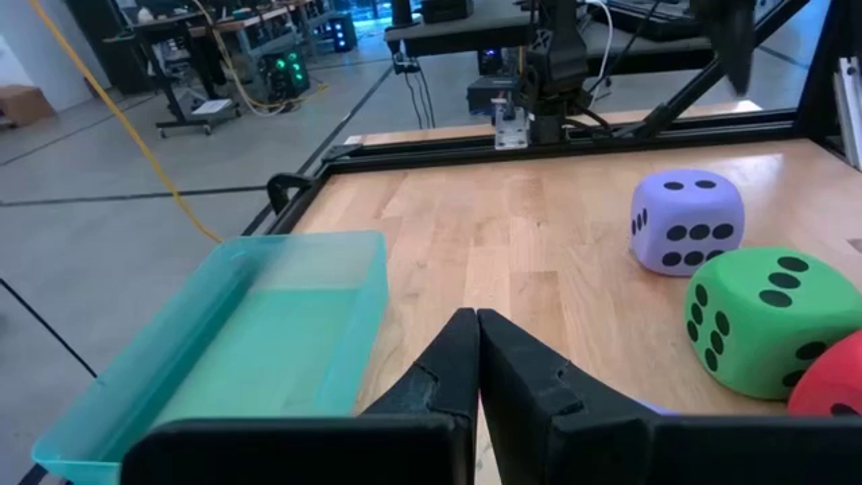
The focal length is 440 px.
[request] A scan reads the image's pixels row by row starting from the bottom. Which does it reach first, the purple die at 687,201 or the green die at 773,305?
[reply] the green die
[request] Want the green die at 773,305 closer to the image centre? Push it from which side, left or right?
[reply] right
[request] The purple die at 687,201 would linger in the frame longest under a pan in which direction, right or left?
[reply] right
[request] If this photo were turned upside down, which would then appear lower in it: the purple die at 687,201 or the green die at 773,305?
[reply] the purple die
